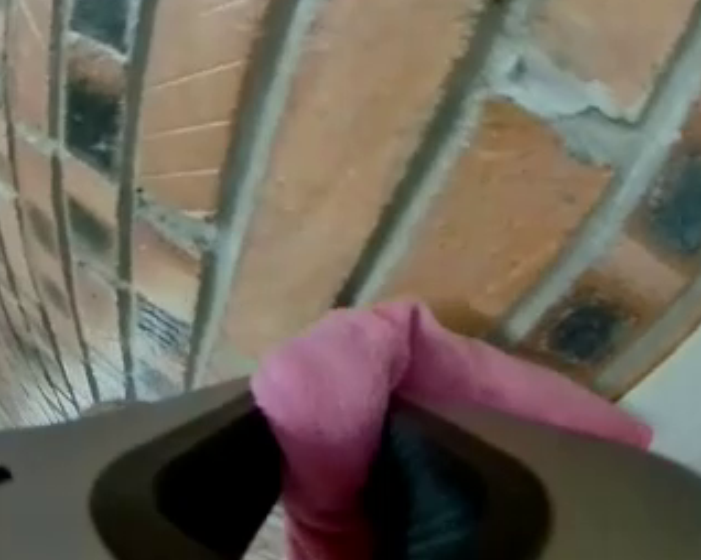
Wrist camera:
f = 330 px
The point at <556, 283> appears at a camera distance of 119 millimetres.
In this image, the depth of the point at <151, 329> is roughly 207 millimetres.
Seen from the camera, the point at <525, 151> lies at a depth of 95 millimetres.
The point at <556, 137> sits 90 millimetres from the camera.
